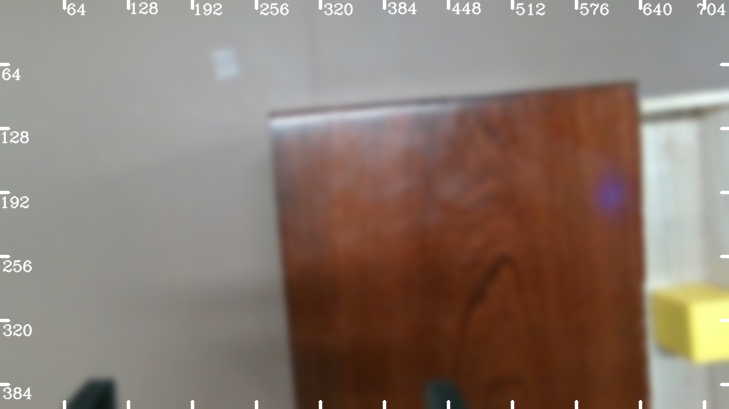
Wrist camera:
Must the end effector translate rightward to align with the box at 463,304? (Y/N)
Y

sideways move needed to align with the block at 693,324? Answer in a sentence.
To line the gripper up with the block at 693,324, it needs to move 0.324 m right.

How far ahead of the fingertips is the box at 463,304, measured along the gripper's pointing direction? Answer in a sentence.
In the gripper's forward direction, the gap from the tips to the box at 463,304 measures 0.207 m.

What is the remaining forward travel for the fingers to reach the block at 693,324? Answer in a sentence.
In the pointing direction, the distance still to close between the jaws and the block at 693,324 is 0.252 m.

